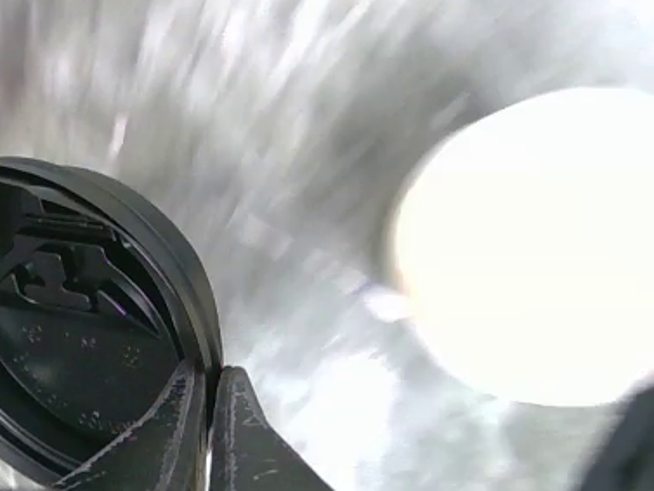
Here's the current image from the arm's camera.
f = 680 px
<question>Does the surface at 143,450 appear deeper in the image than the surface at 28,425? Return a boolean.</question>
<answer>False</answer>
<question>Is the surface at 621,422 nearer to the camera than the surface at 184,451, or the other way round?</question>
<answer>The surface at 184,451.</answer>
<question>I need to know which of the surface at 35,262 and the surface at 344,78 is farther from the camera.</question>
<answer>The surface at 344,78.</answer>
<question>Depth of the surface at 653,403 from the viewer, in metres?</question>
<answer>0.319 m.</answer>
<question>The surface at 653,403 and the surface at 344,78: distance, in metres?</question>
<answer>0.201 m.</answer>
